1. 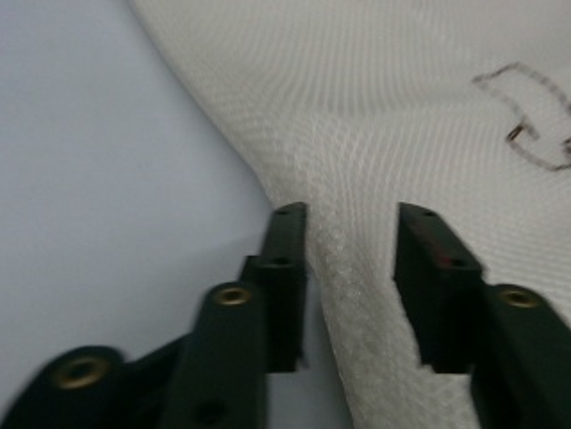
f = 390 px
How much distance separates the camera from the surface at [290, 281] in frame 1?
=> 0.075 m.
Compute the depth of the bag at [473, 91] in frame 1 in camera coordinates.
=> 0.181 m.
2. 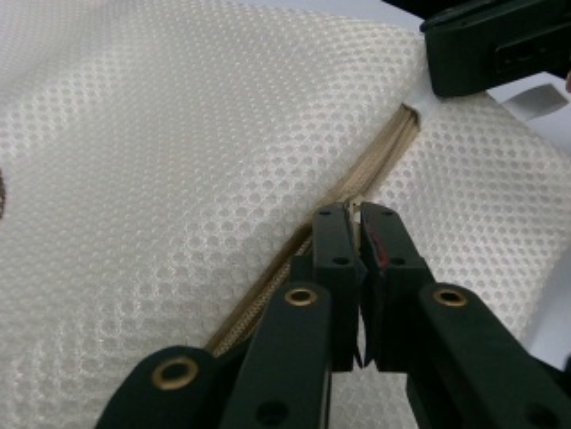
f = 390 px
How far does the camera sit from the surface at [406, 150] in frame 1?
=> 0.155 m.
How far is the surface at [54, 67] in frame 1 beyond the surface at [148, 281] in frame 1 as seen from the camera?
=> 0.047 m.
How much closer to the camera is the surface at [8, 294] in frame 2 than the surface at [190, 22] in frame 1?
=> 0.089 m.
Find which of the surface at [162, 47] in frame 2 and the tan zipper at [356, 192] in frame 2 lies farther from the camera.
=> The surface at [162, 47] in frame 2.
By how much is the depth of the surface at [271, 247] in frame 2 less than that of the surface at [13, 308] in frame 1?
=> 0.020 m.
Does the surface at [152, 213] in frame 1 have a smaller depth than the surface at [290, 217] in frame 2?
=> No.
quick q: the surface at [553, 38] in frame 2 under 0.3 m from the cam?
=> Yes.
